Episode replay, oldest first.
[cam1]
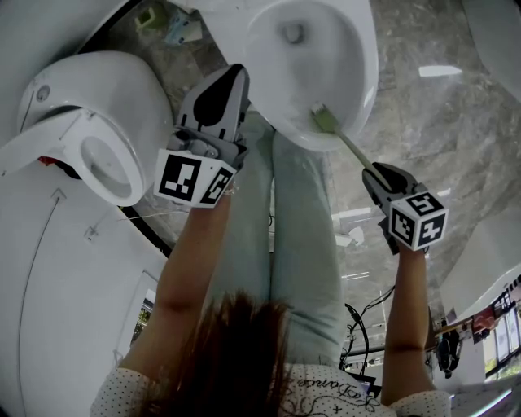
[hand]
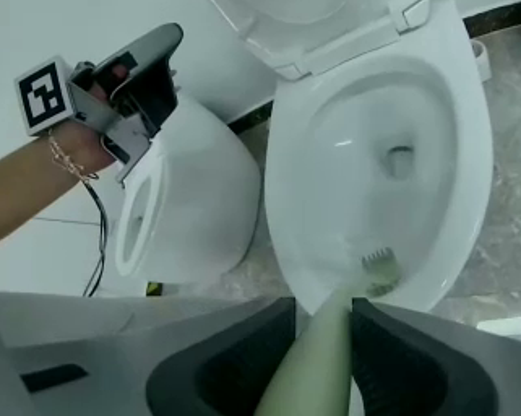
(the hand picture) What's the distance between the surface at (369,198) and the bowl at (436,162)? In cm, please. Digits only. 15.7
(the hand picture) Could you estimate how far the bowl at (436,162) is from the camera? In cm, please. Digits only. 38.7
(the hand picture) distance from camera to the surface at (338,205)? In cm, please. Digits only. 43.5
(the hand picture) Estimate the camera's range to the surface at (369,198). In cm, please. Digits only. 48.3
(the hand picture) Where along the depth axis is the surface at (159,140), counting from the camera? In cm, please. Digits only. 71.4
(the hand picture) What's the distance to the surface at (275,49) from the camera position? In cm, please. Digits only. 41.1
